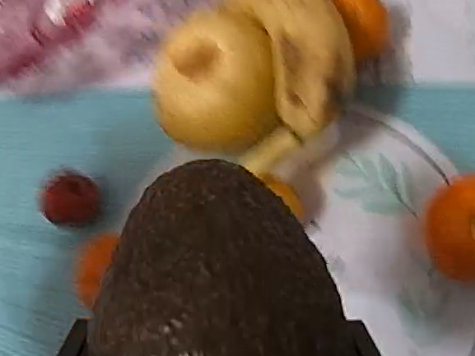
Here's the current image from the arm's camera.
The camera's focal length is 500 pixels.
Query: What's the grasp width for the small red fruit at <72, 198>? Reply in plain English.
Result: My estimate is 35 mm.
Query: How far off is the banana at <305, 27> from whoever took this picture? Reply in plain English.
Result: Estimated at 208 mm.
